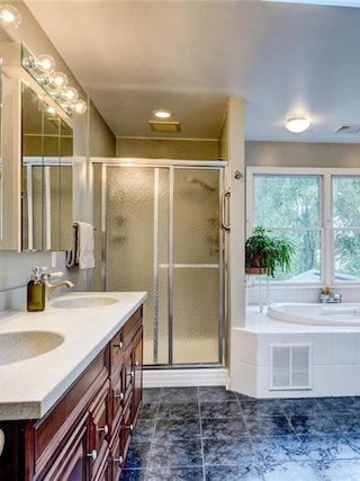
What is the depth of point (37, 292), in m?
1.697
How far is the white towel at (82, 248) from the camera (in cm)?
253.7
